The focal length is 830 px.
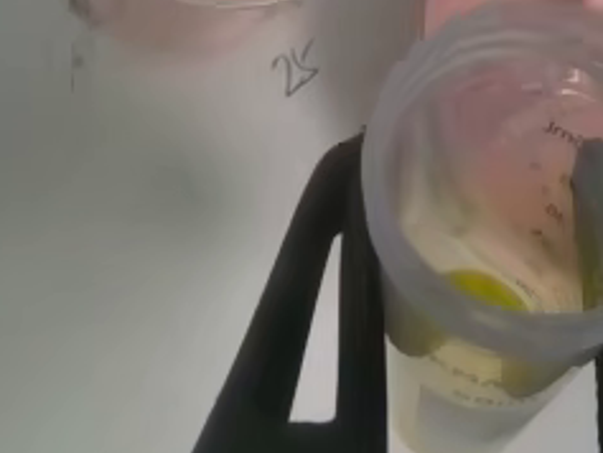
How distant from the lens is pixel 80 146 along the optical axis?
26.7 cm

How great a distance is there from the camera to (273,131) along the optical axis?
27.9 cm

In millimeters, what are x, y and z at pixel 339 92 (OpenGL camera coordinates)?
(14, 46, -282)

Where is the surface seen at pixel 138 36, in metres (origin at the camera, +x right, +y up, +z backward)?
(-0.050, 0.060, -0.268)

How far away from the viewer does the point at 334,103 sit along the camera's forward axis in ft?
0.925

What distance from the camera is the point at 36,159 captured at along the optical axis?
0.869 feet

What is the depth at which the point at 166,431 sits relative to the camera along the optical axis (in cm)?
27.9

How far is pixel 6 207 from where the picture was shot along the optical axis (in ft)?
0.866

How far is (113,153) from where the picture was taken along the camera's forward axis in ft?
0.883

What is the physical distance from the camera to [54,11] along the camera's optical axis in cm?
26.3

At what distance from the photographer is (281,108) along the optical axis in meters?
0.279

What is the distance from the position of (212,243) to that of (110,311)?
1.50 inches

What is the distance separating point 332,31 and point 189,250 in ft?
0.286

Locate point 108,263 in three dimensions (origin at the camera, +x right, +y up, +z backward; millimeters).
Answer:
(-59, -11, -271)
